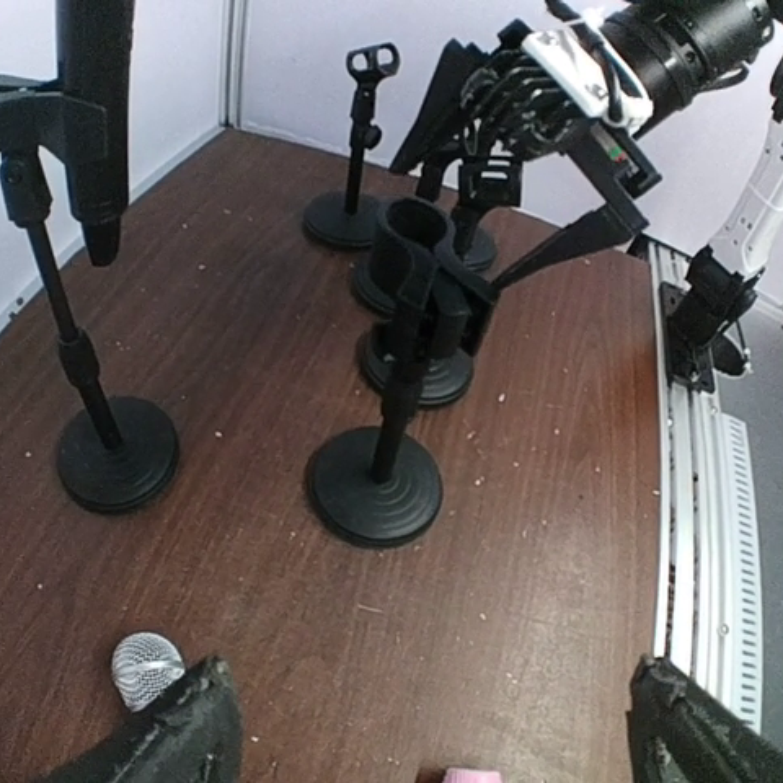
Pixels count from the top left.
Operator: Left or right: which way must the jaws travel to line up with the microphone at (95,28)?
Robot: left
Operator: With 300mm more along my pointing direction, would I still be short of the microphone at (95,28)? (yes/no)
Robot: no
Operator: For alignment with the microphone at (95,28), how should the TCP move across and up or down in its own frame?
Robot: left 135mm, then up 160mm
